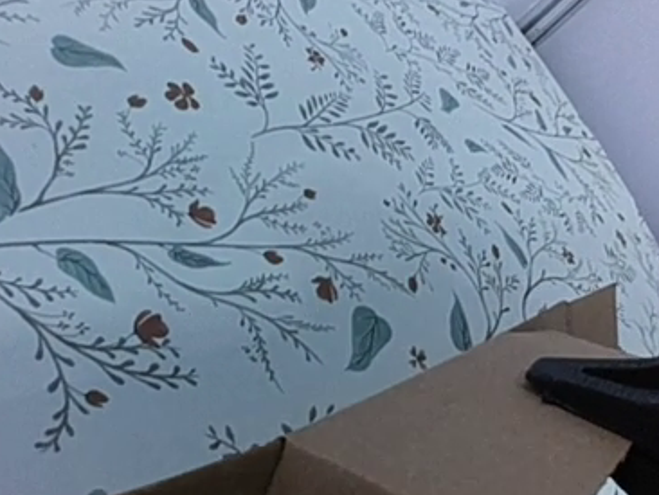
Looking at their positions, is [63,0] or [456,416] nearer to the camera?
[456,416]

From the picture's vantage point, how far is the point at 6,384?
14.5 centimetres

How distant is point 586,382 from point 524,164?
12.35 inches

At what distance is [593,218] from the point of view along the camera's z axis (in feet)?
1.53

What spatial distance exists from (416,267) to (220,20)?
0.16 metres

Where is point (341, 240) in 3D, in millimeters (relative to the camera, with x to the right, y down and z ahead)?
(5, -3, 261)

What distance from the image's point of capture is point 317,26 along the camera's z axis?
0.35 m

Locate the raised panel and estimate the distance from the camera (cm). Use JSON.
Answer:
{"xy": [460, 458], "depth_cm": 11.6}

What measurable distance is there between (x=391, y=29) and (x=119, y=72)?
24.2 cm

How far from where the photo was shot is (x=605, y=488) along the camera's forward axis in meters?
0.28

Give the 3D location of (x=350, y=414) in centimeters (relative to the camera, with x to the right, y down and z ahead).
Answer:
(0.5, 3.6, 13.0)

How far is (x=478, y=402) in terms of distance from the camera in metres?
0.14

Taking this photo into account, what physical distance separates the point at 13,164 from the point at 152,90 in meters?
0.07

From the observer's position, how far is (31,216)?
0.577ft

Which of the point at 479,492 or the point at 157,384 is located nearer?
the point at 479,492

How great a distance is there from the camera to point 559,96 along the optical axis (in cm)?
60.0

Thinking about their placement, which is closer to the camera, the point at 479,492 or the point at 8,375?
the point at 479,492

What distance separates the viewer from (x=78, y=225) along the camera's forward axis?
0.608 feet
